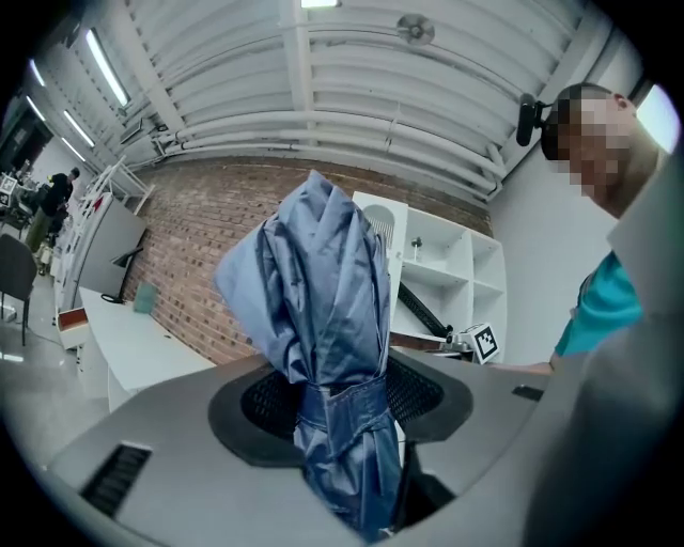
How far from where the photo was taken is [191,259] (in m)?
1.020

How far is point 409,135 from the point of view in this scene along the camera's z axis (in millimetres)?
873

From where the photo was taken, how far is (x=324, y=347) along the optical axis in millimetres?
80

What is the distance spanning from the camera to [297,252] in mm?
86

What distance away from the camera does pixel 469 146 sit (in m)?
1.035

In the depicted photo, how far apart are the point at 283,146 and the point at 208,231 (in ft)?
3.237

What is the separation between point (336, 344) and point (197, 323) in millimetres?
1328

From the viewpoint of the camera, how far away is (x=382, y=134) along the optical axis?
999 millimetres

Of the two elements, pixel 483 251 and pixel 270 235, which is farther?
pixel 483 251

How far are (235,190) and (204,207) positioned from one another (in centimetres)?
33.6

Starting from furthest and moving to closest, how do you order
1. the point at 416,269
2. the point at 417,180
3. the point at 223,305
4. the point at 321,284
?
the point at 417,180
the point at 223,305
the point at 416,269
the point at 321,284

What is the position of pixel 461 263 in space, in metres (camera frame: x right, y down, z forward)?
(0.689, -0.052, 0.796)

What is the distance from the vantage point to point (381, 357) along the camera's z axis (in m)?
0.087

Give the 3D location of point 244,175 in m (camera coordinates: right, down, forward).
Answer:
(-0.918, -0.927, 1.275)

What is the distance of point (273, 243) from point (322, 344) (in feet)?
0.201

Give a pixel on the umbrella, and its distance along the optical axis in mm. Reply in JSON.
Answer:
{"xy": [322, 300], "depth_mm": 81}

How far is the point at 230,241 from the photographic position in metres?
1.066

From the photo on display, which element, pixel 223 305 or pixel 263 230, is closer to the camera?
pixel 263 230
